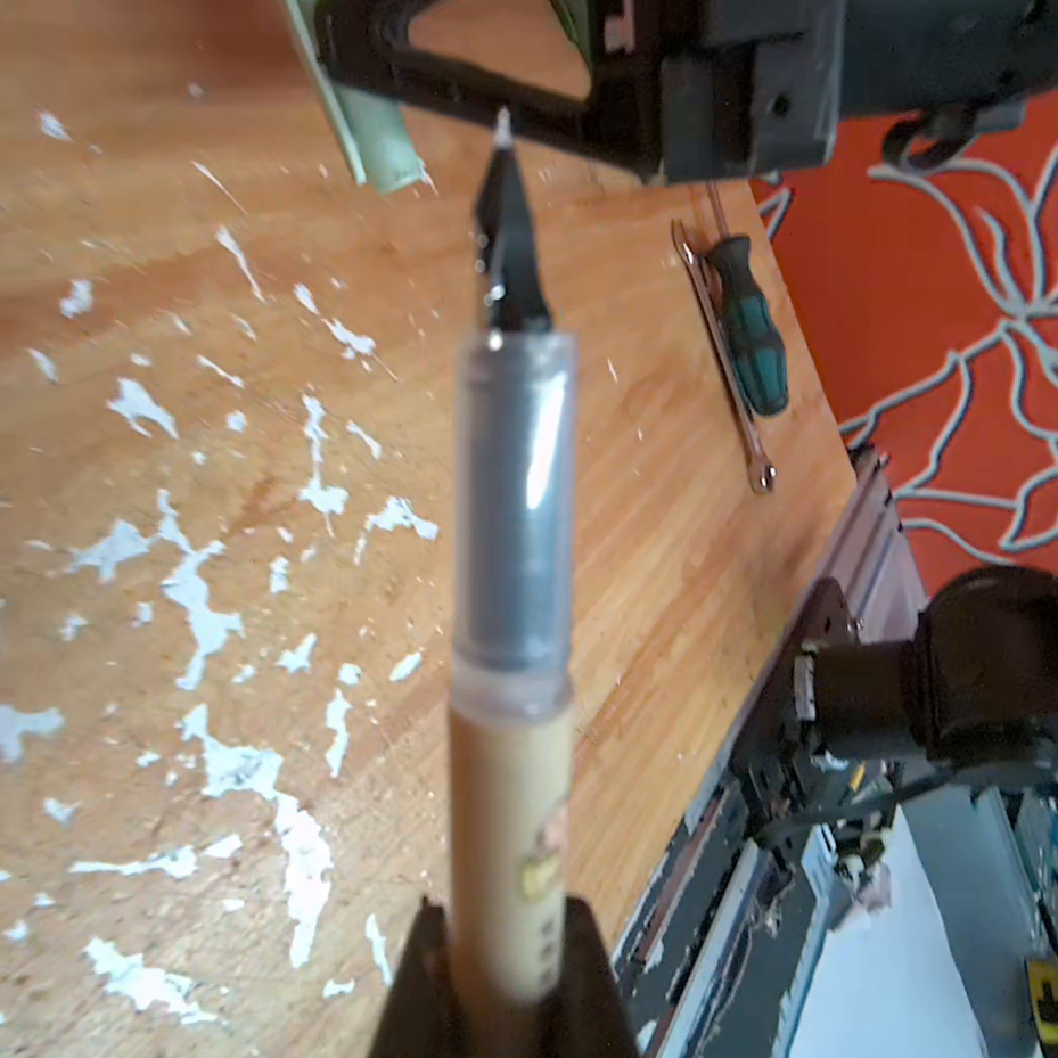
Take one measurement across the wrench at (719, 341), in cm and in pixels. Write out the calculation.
Real size ≈ 16.6 cm
Opposite edges: (681, 223), (768, 492)
Apparent size = √((768 − 681)² + (492 − 223)²) = 283 px
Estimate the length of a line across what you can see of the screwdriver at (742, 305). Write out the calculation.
Real size ≈ 11.5 cm
Opposite edges: (717, 229), (778, 413)
Apparent size = √((778 − 717)² + (413 − 229)²) = 194 px
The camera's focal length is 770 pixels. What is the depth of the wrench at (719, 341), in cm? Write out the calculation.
Depth = focal length × real size / apparent size = 770 × 16.6 / 283 = 45.2 cm
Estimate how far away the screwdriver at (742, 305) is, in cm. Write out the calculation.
Depth = focal length × real size / apparent size = 770 × 11.5 / 194 = 45.6 cm
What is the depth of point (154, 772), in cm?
19.0
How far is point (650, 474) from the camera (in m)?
0.395
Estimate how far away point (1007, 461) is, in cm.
64.5
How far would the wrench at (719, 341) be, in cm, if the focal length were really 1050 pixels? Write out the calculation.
Depth = focal length × real size / apparent size = 1050 × 16.6 / 283 = 61.6 cm
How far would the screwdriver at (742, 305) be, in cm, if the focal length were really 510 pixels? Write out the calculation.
Depth = focal length × real size / apparent size = 510 × 11.5 / 194 = 30.2 cm
